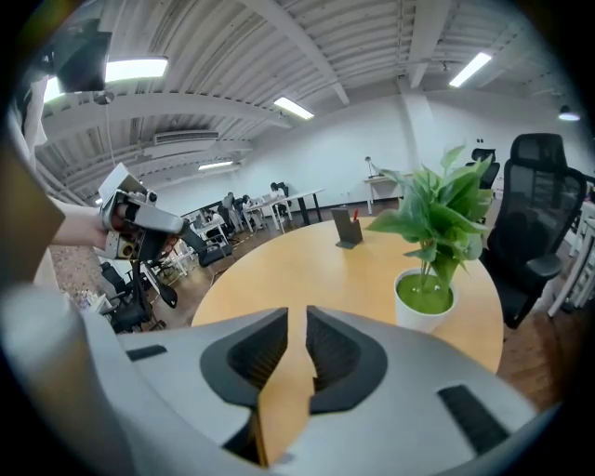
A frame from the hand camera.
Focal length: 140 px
In this photo, of the spot at pixel (261, 204) and the spot at pixel (373, 261), the more distant one is the spot at pixel (261, 204).
A string stretched from the spot at pixel (373, 261) to the stand @ (349, 228) would measure 16 cm.
The z-distance from the camera to the stand @ (349, 228) is 52 cm.
Relative to the camera, the spot at pixel (298, 219) sits at a depth of 418 cm.
The spot at pixel (367, 117) sits deeper in the scene than the spot at pixel (363, 236), by 200 cm.
